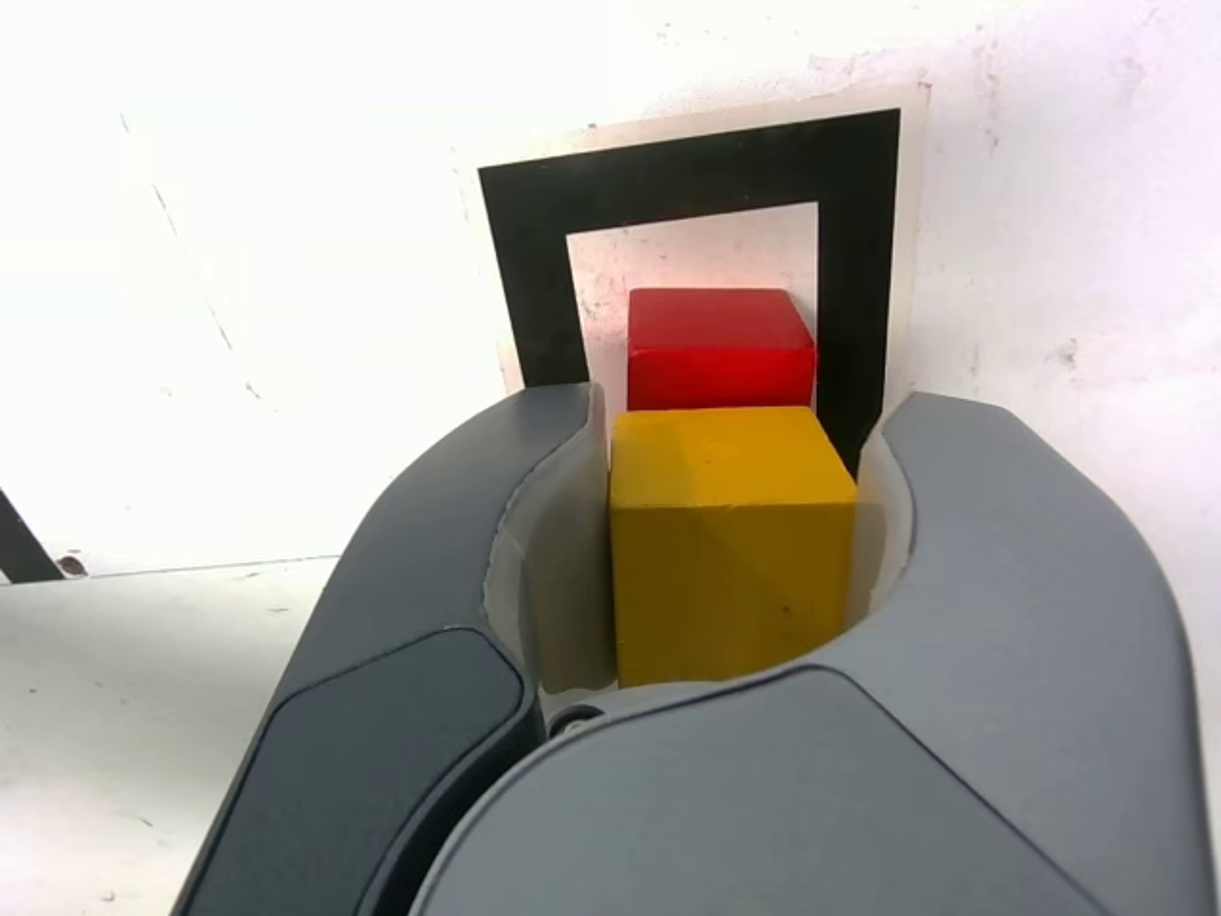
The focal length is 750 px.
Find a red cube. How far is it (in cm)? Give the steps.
Location: (720, 348)
Edges: (628, 349), (813, 349)
Size in the image = 813 − 628 = 185 px
Actual size ≈ 3.9 cm
Depth = focal length × actual size ÷ size in the image = 750 × 3.9 ÷ 185 = 15.8 cm
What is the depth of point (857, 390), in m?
0.203
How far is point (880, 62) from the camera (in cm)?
16.1
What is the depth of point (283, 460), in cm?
22.1
